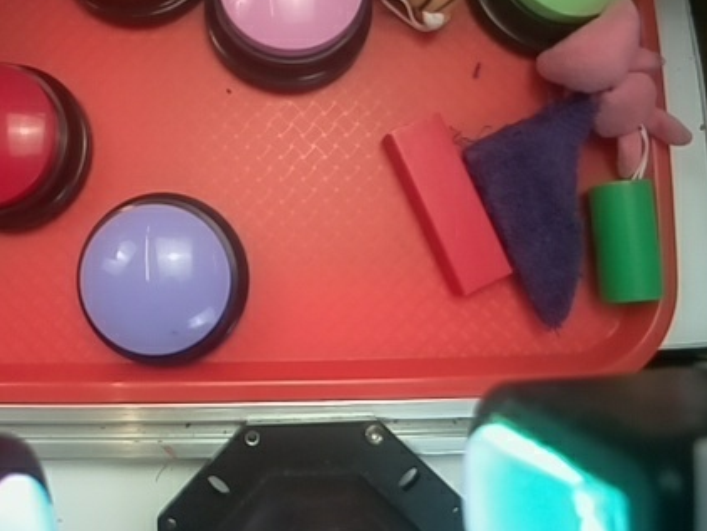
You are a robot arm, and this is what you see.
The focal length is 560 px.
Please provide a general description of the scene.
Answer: Several round, domed buttons with black bases, including purple, pink, red and green ones, are spread across the left and top of the view. On the right are a red block, a dark blue cloth, a green cylinder with a white string and a pink soft toy. Parts of the gripper, with a bright teal glow, appear along the bottom edge.
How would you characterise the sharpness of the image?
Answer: Slightly soft and grainy.
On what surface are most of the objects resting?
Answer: A red-orange textured tray.
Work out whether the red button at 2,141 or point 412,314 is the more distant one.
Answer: Of the red button at 2,141 and point 412,314, the more remote from the camera is point 412,314.
